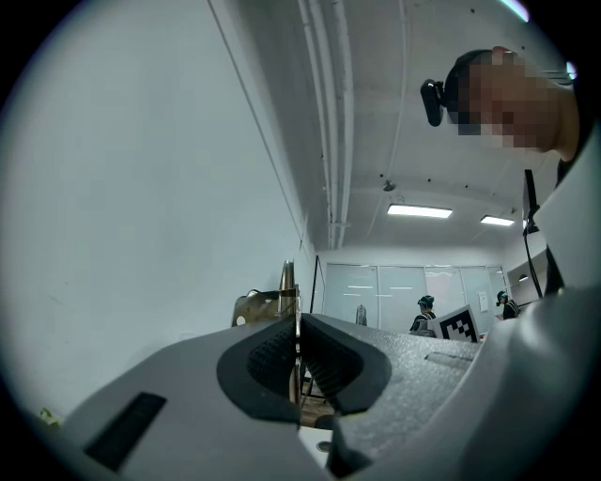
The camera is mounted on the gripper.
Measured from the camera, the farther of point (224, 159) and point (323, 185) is point (323, 185).
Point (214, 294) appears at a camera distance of 0.49 m.
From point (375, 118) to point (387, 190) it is 1.26 m.
